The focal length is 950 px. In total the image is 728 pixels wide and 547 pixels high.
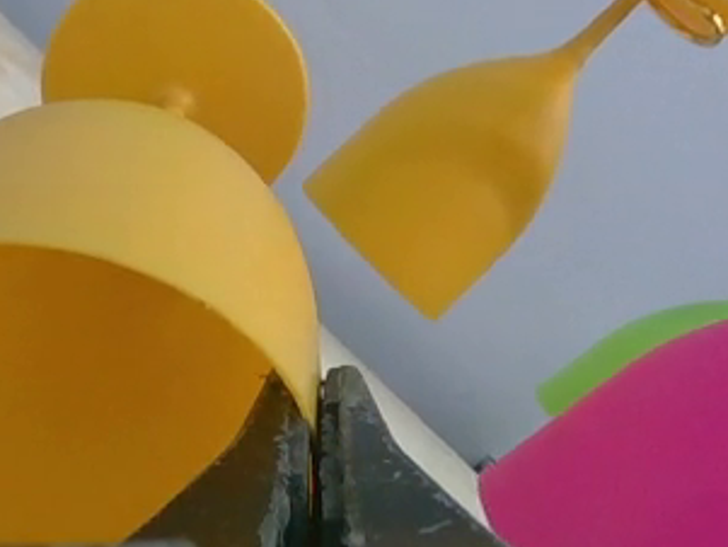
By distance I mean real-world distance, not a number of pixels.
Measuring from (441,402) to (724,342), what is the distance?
676 mm

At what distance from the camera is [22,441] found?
15.9cm

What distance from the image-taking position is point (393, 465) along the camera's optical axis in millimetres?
101

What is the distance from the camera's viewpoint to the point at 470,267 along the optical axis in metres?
0.374

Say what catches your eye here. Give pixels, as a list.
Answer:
- orange wine glass (37,311)

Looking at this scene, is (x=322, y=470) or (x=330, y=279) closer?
(x=322, y=470)

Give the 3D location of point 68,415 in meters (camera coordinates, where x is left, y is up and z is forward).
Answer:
(0.052, -0.025, 0.165)

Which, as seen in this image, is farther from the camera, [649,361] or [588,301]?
[588,301]

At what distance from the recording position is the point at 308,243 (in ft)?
2.630

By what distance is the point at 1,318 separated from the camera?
0.528 ft

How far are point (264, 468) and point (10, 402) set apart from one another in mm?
80

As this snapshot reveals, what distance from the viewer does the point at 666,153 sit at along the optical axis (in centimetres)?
81.8

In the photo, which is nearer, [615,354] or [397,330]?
[615,354]

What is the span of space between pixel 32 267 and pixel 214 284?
0.058 meters

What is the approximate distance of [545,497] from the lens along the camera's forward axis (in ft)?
0.731

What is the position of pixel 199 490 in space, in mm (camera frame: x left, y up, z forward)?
(16, -21, 93)

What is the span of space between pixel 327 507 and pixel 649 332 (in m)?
0.384

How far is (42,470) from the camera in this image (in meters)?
0.159
